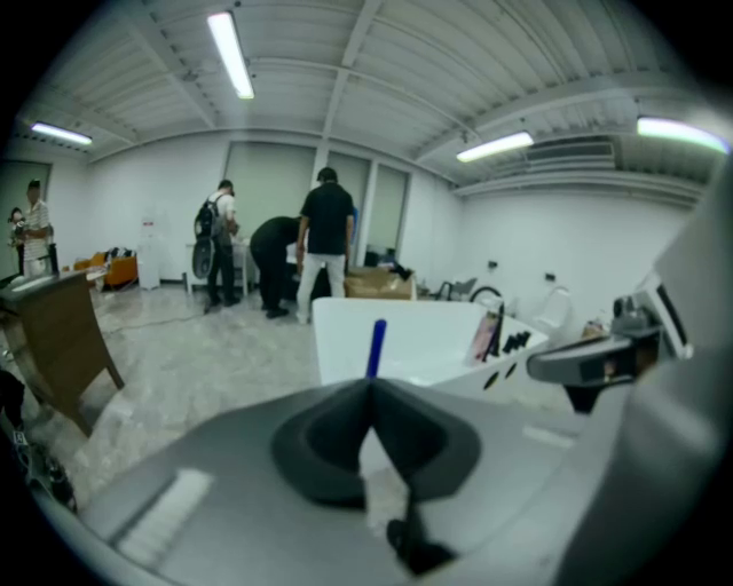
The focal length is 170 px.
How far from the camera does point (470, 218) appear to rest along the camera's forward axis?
3.51 meters

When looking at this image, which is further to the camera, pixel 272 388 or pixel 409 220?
pixel 409 220

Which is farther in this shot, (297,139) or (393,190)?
(393,190)

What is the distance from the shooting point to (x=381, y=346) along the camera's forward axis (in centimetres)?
36.3

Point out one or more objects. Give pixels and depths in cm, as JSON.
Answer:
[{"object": "blue bottle", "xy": [377, 348], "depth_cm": 36.2}]

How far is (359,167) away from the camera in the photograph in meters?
2.85

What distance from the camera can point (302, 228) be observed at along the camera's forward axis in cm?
150.9

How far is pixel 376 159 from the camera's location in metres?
2.79

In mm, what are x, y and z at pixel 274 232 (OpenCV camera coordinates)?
(-917, -598, 1524)

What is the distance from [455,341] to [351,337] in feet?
3.04

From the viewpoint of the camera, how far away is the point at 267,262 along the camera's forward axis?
159.5 cm

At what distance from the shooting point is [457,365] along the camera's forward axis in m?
0.53

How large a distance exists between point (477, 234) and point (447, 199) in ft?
3.43

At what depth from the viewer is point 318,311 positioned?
81.3 cm

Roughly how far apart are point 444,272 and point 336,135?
364.9 cm

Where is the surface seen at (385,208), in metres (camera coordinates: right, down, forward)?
(0.355, -1.714, 3.265)

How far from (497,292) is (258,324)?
1974 millimetres

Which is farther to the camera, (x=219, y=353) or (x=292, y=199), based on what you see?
(x=292, y=199)
